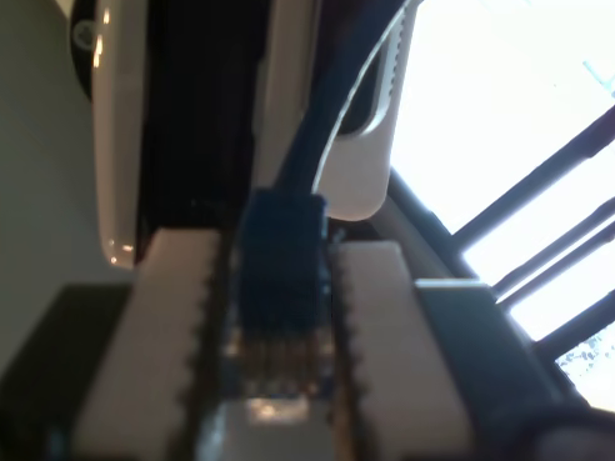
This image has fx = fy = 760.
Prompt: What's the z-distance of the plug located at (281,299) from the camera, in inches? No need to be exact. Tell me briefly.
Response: From the lens, the plug located at (281,299) is about 4 inches away.

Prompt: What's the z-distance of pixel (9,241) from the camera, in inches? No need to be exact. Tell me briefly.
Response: From the lens, pixel (9,241) is about 118 inches away.

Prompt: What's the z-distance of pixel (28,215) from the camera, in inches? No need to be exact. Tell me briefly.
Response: From the lens, pixel (28,215) is about 120 inches away.

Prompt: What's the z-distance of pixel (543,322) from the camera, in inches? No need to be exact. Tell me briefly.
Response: From the lens, pixel (543,322) is about 125 inches away.

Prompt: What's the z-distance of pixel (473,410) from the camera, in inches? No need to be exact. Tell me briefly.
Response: From the lens, pixel (473,410) is about 3 inches away.

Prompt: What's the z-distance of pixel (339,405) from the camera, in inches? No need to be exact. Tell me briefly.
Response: From the lens, pixel (339,405) is about 4 inches away.

